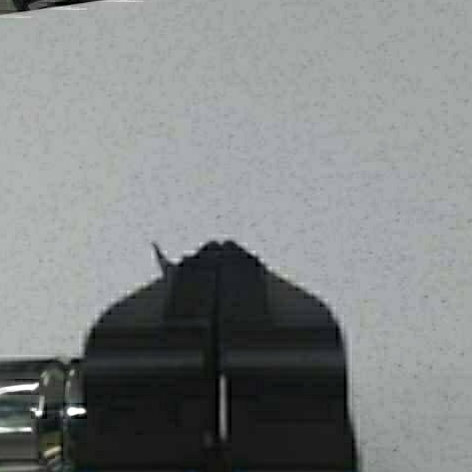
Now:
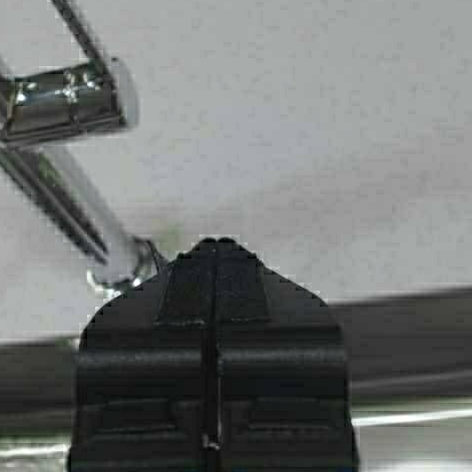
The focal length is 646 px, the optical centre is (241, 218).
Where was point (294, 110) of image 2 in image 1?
[373, 275]
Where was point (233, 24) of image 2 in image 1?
[298, 137]
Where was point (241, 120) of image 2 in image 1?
[302, 280]
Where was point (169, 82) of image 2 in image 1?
[211, 209]
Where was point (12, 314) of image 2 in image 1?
out of view
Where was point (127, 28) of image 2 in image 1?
[162, 123]
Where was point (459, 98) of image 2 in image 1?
out of view
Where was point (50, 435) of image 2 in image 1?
out of view
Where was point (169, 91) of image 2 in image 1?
[211, 222]
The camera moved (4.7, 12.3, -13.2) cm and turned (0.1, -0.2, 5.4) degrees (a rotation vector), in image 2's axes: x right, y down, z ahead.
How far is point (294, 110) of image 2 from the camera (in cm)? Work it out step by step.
Same point in image 1: (373, 275)
Lens distortion: small
With the camera's turn undone = (373, 275) rotated by (-0.1, 0.2, -5.4) degrees = (380, 263)
Shift in y = 263 - 110 = 153 px
Pixels from centre = 263 - 218 = 45 px
Depth = (focal length * move down - pixels from centre * move ahead) / shift = (646 * 12.3 - 45 * (-13.2)) / 153 = (7945.8 - (-594)) / 153 = 8539.8 / 153 = 55.8 cm
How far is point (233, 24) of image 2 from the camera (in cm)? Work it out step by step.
Same point in image 1: (298, 137)
Lens distortion: small
With the camera's turn undone = (298, 137) rotated by (-0.1, 0.2, -5.4) degrees = (292, 133)
Shift in y = 133 - 24 = 109 px
Pixels from centre = 133 - 218 = -85 px
Depth = (focal length * move down - pixels from centre * move ahead) / shift = (646 * 12.3 - (-85) * (-13.2)) / 109 = (7945.8 - 1122) / 109 = 6823.8 / 109 = 62.6 cm
